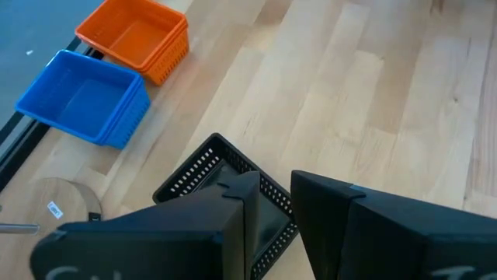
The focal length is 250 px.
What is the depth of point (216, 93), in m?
0.416
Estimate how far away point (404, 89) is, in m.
0.397
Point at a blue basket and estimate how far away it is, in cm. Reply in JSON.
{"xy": [85, 97], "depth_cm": 41.6}
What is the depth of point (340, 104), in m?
0.393
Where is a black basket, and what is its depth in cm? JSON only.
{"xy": [216, 162], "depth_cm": 35.6}
